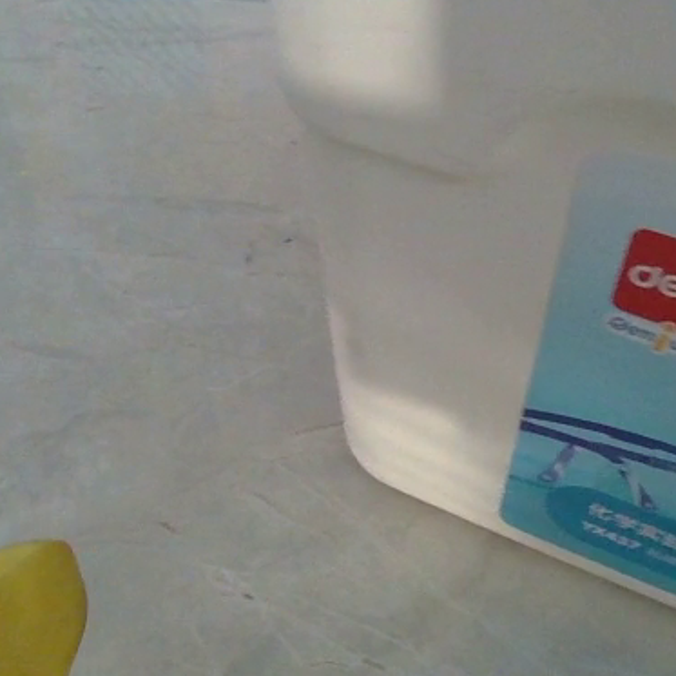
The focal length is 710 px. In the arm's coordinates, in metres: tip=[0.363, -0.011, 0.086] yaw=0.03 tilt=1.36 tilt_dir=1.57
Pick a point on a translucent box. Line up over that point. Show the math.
Translucent box: pixel (586, 234)
Spot straight below the gripper: below the image
Error right in the image ≈ 0.019 m
Error up in the image ≈ 0.033 m
Image right, in the arm's axes = (cos(yaw), sin(yaw)) = (cos(0.03), sin(0.03)) = (1.000, 0.030)
Image up, in the arm's axes = (-sin(yaw), cos(yaw)) = (-0.030, 1.000)
Move = error right × image right + error up × image up = 0.019 × (1.000, 0.030) + 0.033 × (-0.030, 1.000) = (0.018, 0.034) m
Goal = tip + move = (0.363, -0.011) + (0.018, 0.034) = (0.381, 0.023) m
Length of the move = √(0.018² + 0.034²) = 0.038 m
Already lined up (within 0.02 m)? 0.038 ≥ 0.02, so no
